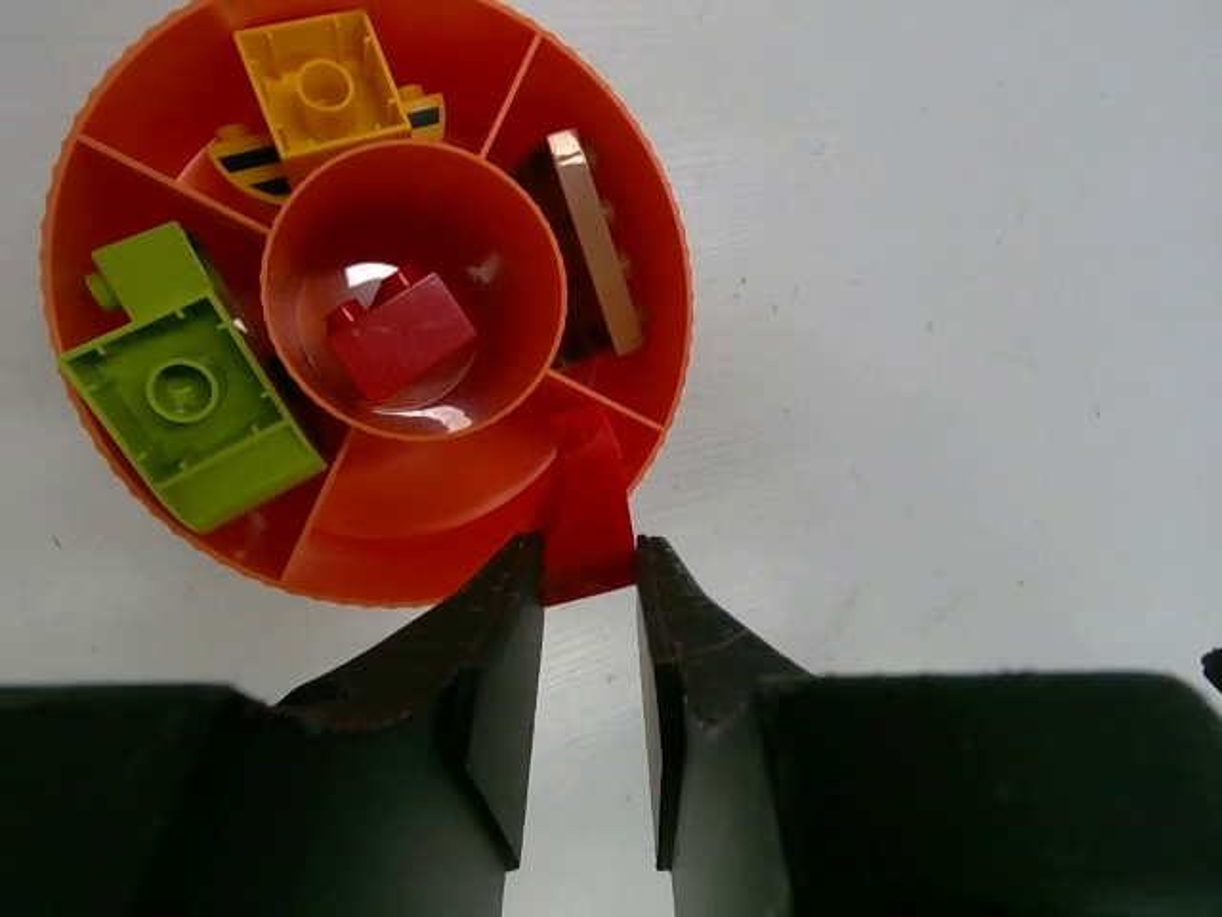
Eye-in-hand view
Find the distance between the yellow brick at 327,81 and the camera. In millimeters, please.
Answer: 180 millimeters
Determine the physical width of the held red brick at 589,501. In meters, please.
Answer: 0.016 meters
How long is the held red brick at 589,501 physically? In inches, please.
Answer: 1.4 inches
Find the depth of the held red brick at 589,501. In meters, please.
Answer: 0.140 meters
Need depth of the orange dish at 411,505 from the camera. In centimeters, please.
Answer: 25.1 centimeters
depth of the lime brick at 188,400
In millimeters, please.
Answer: 157 millimeters
